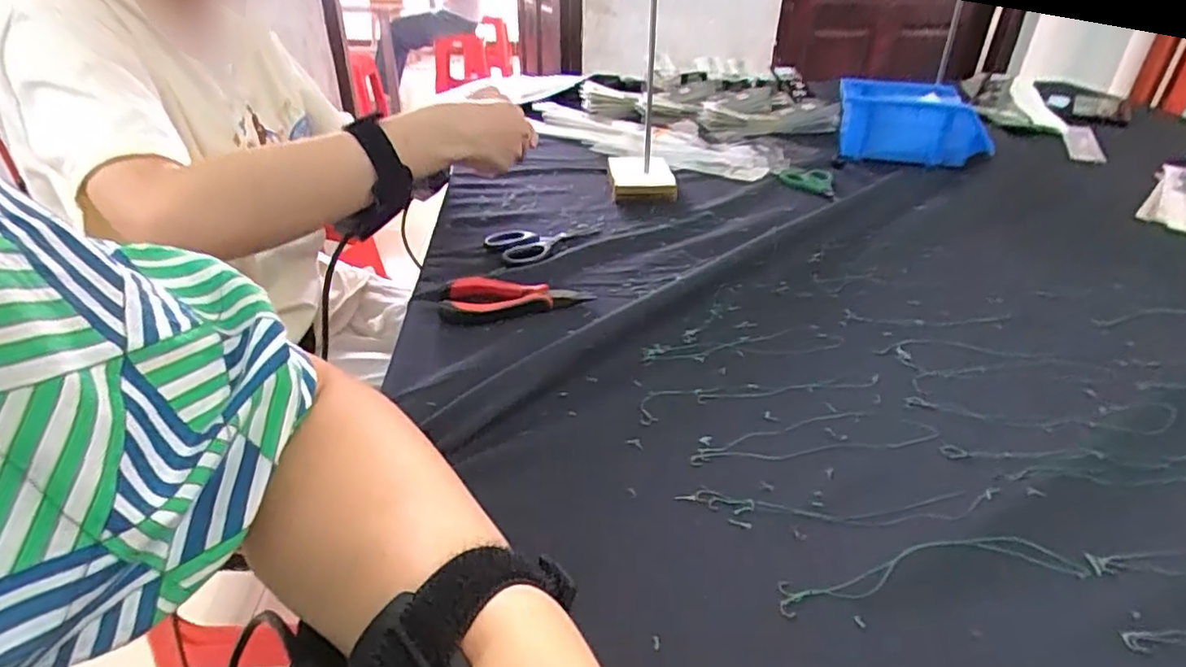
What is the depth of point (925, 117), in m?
0.76
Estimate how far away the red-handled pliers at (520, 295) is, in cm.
49.2
